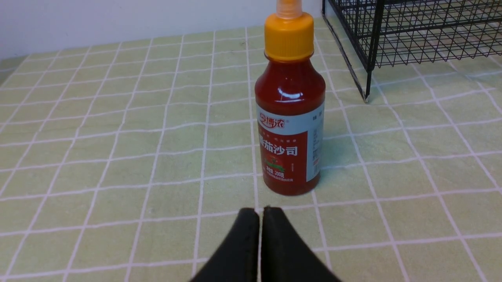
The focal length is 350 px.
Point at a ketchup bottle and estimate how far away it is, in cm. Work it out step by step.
Pixel: (290, 86)
Edges: (255, 97), (324, 97)
Span in pixels = 324 - 255 = 69 px
Real span ≈ 4.7 cm
Distance from the camera = focal length · real span / span in pixels = 350 · 4.7 / 69 = 23.8 cm
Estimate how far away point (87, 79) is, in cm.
47.4
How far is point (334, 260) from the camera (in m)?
0.249
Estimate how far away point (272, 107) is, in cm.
23.9
